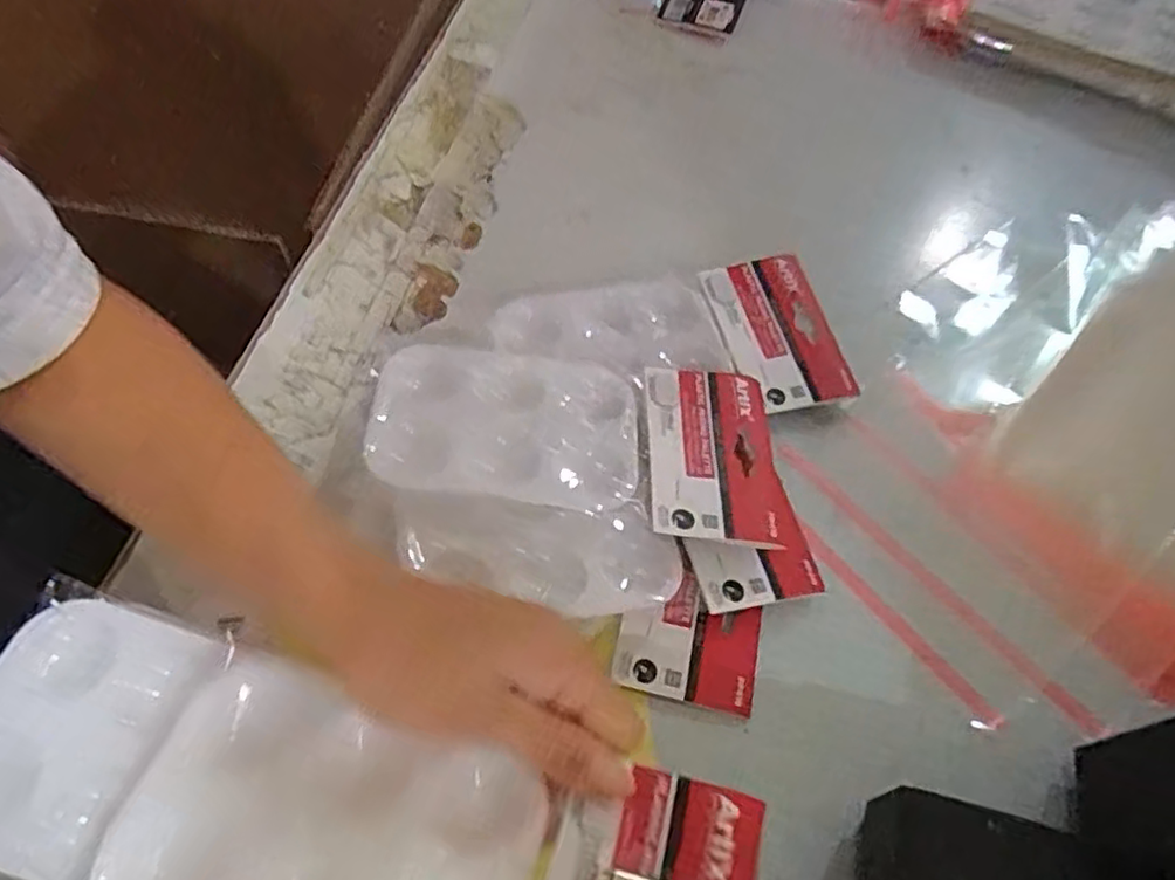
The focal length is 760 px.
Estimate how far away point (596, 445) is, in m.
0.359
